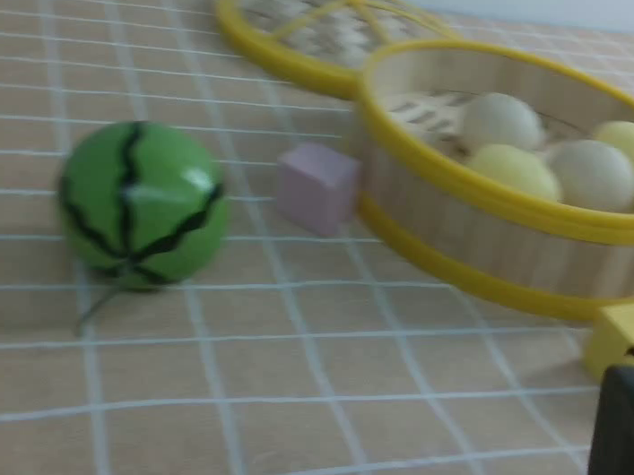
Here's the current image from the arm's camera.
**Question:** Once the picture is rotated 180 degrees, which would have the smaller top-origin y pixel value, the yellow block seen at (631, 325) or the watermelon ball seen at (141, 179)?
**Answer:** the yellow block

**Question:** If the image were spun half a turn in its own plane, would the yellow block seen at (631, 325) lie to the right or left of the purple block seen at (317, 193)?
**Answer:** left

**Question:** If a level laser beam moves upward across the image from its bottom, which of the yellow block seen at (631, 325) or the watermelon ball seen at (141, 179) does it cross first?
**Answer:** the yellow block

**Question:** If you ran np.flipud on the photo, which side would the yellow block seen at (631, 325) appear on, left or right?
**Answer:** right

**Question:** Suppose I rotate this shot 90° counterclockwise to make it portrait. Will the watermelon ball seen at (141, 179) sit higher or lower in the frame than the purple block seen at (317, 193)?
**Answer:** lower

